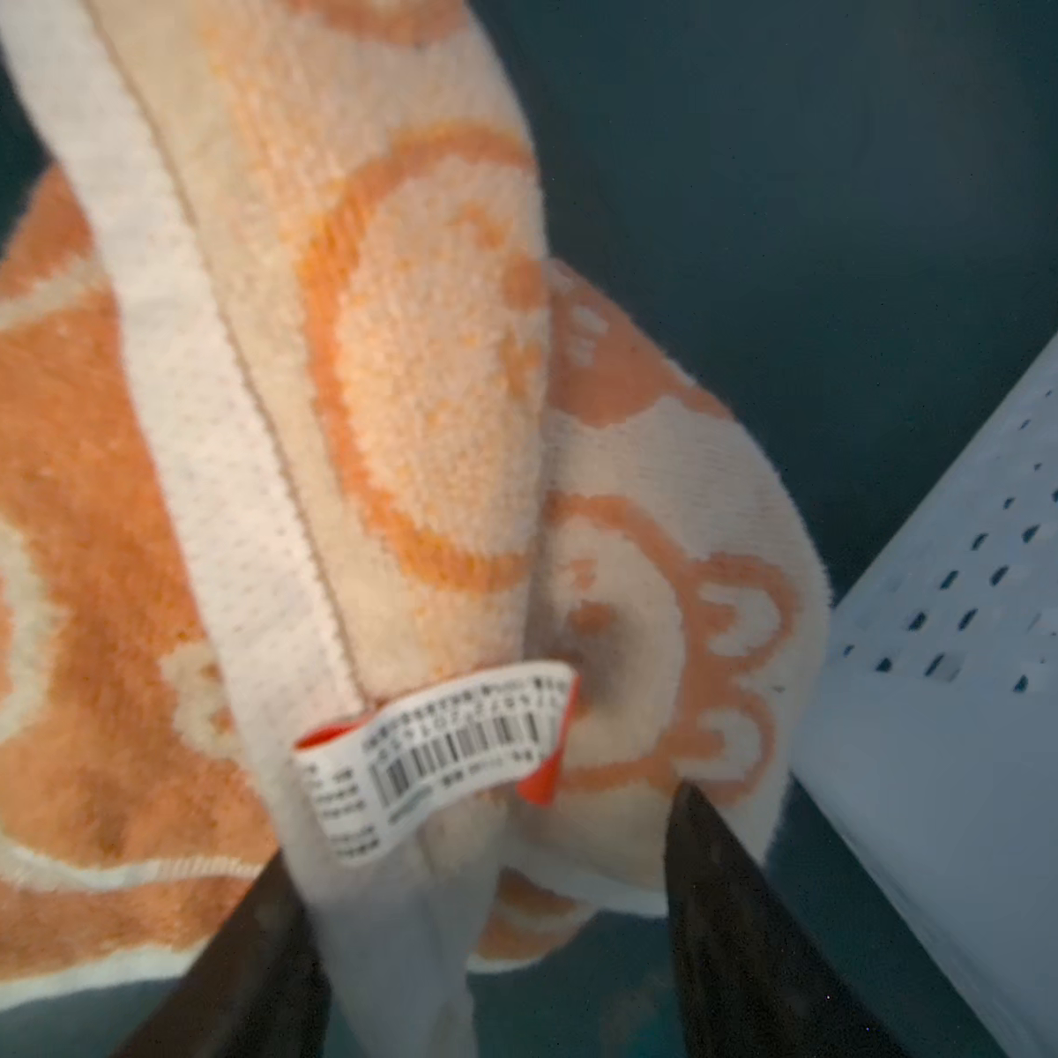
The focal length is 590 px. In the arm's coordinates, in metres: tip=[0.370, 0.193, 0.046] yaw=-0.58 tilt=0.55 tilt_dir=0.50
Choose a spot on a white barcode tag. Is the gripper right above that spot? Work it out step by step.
White barcode tag: at (470, 733)
Where the gripper would land: (435, 756)
Offset right in the image: about -0.007 m (as if seen from straight overhead; perspective puts the point's pixel right of the landing spot)
Offset up in the image: about 0.023 m
Image right, in the arm's axes = (cos(yaw), sin(yaw)) = (cos(-0.58), sin(-0.58)) = (0.836, -0.548)
Image up, in the arm's axes = (-sin(yaw), cos(yaw)) = (0.548, 0.836)
Move = offset right * image right + offset up * image up = -0.007 * (0.836, -0.548) + 0.023 * (0.548, 0.836) = (0.007, 0.023) m
Goal = tip + move = (0.370, 0.193) + (0.007, 0.023) = (0.377, 0.216) m
Length of the move = sqrt(0.007^2 + 0.023^2) = 0.024 m
Lined up (within 0.02 m)? 0.024 >= 0.02, so no
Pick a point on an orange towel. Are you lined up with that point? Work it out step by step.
Orange towel: at (287, 460)
Where the gripper would land: (435, 756)
Offset right in the image: about -0.028 m
Offset up in the image: about 0.053 m
Image right, in the arm's axes = (cos(yaw), sin(yaw)) = (cos(-0.58), sin(-0.58)) = (0.836, -0.548)
Image up, in the arm's axes = (-sin(yaw), cos(yaw)) = (0.548, 0.836)
Move = offset right * image right + offset up * image up = -0.028 * (0.836, -0.548) + 0.053 * (0.548, 0.836) = (0.006, 0.060) m
Goal = tip + move = (0.370, 0.193) + (0.006, 0.060) = (0.376, 0.253) m
Length of the move = sqrt(0.006^2 + 0.060^2) = 0.060 m
Lined up (within 0.02 m)? 0.060 >= 0.02, so no
